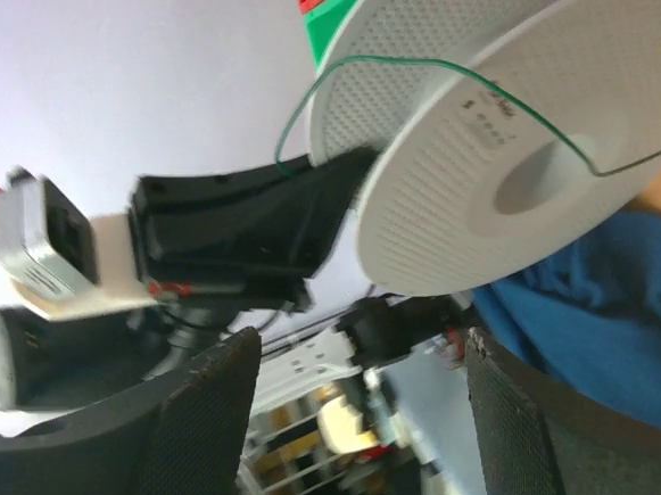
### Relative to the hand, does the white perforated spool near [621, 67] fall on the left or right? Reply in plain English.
Relative to the end effector, the white perforated spool near [621, 67] falls on the right.

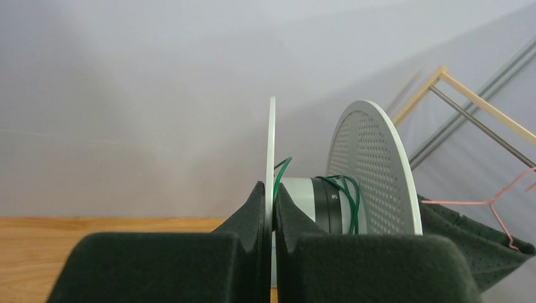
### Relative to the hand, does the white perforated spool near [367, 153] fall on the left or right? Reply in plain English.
Relative to the end effector, the white perforated spool near [367, 153] falls on the right.

